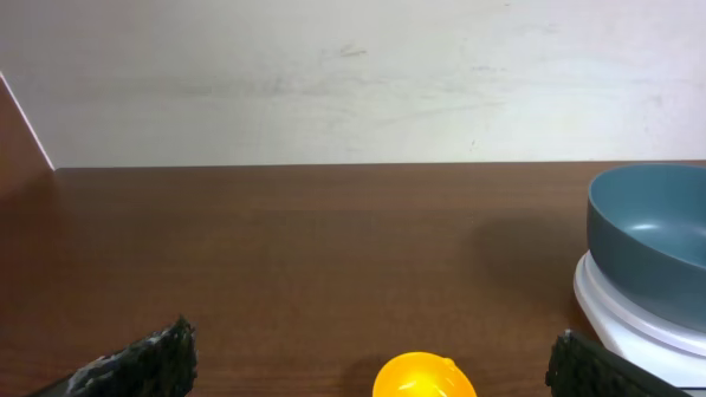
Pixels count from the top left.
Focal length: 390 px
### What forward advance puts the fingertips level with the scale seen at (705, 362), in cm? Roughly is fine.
12 centimeters

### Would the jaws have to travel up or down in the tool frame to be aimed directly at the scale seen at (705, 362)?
Down

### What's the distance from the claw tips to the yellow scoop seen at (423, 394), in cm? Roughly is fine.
19 centimeters

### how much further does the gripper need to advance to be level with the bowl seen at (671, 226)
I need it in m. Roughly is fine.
0.24 meters

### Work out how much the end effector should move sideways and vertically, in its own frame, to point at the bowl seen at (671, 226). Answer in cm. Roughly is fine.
27 centimeters right, 9 centimeters down

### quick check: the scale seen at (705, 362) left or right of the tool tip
Right

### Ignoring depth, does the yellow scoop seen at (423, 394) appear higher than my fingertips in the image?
No

